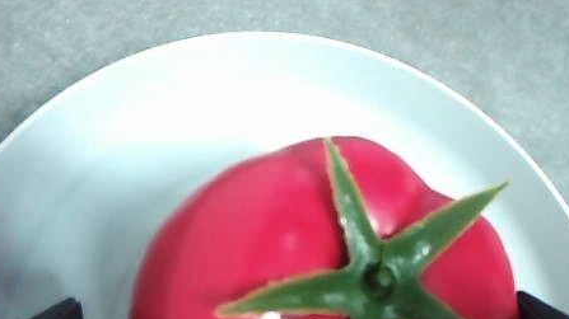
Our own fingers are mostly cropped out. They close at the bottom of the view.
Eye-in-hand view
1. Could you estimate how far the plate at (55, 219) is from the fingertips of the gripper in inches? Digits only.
3.1
